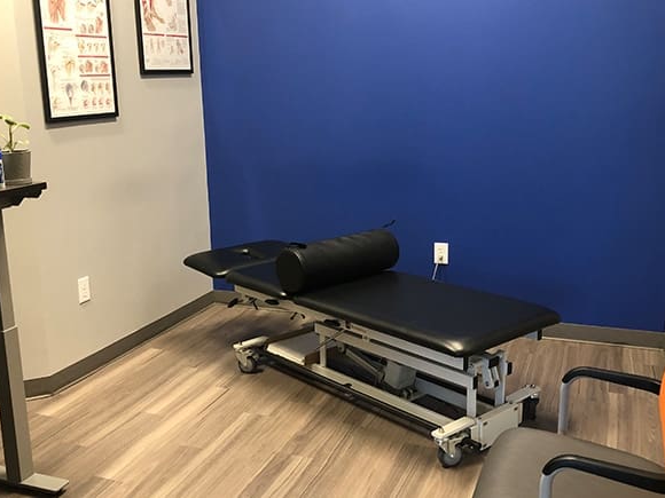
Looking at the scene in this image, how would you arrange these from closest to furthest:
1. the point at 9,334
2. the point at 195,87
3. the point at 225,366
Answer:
the point at 9,334 < the point at 225,366 < the point at 195,87

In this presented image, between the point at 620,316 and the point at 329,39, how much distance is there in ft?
6.68

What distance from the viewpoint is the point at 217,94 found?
159 inches

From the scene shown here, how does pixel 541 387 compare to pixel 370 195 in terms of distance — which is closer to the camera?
pixel 541 387

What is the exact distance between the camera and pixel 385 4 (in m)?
3.60

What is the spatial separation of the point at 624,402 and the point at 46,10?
286 cm

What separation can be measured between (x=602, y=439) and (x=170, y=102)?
8.64 feet

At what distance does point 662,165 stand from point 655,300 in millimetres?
641

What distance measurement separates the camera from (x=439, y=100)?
3.60 m

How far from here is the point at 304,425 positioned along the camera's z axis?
278cm

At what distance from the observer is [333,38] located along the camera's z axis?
3.74 meters

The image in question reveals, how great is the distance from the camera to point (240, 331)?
3781mm

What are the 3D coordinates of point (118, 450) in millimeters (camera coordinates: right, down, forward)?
(-795, 751, 2591)

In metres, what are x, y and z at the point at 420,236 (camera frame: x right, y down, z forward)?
(0.47, -0.07, 3.78)

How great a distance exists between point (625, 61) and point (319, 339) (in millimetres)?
1885

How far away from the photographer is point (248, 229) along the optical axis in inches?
163

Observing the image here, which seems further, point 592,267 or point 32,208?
point 592,267

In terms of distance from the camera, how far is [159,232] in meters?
3.74

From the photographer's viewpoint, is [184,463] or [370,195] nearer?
[184,463]

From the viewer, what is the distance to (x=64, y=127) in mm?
3009

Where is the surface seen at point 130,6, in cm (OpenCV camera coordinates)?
(-98, -118, 339)

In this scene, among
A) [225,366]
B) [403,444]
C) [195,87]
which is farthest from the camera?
[195,87]

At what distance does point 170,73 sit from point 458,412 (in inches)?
89.4
